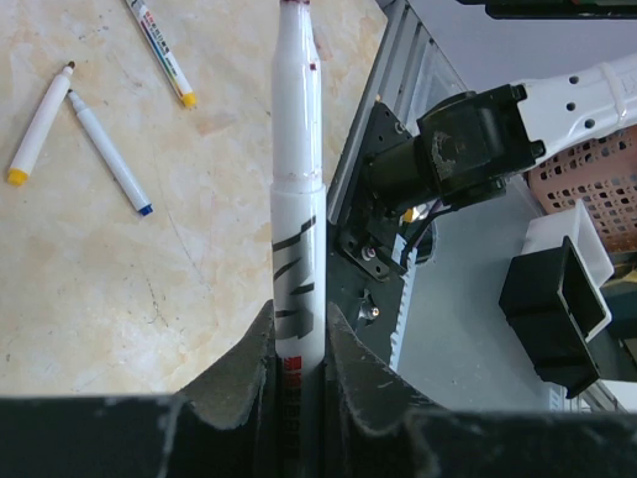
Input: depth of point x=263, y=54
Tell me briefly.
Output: In this image, the depth of point x=263, y=54 is roughly 0.422 m.
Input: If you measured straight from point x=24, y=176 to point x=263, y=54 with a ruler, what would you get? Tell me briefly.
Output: The Euclidean distance from point x=24, y=176 to point x=263, y=54 measures 0.242 m.
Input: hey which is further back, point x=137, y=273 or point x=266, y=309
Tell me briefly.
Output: When point x=137, y=273 and point x=266, y=309 are compared by camera distance, the farther is point x=137, y=273.
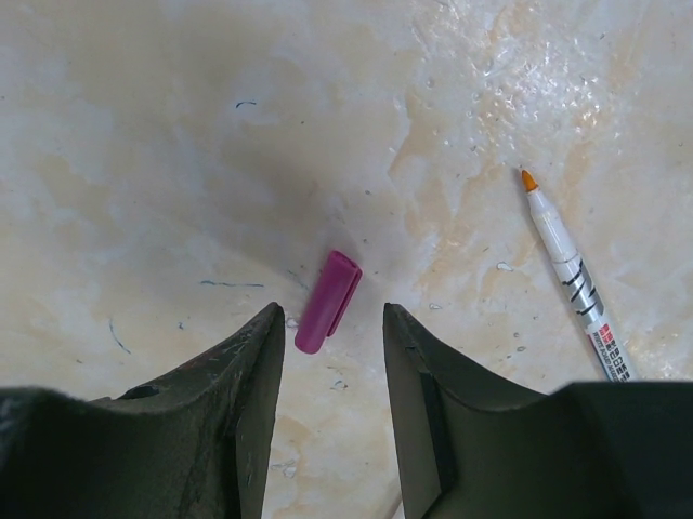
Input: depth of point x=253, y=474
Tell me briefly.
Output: In this image, the depth of point x=253, y=474 is roughly 0.098 m.
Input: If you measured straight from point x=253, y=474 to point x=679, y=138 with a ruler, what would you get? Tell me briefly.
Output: The Euclidean distance from point x=253, y=474 to point x=679, y=138 measures 0.167 m.
